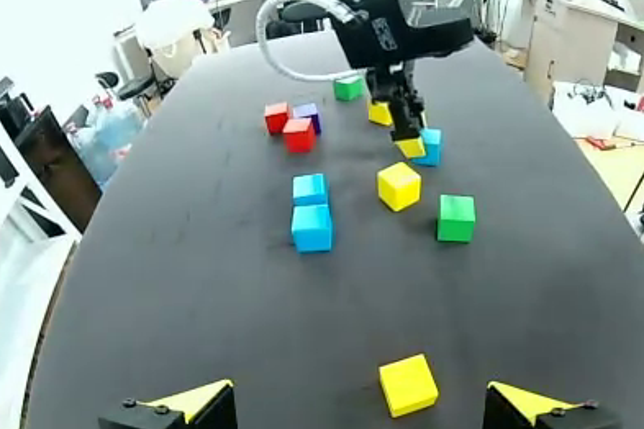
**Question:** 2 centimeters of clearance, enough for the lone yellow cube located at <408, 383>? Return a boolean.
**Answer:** False

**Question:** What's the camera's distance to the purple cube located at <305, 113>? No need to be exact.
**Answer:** 40 centimeters.

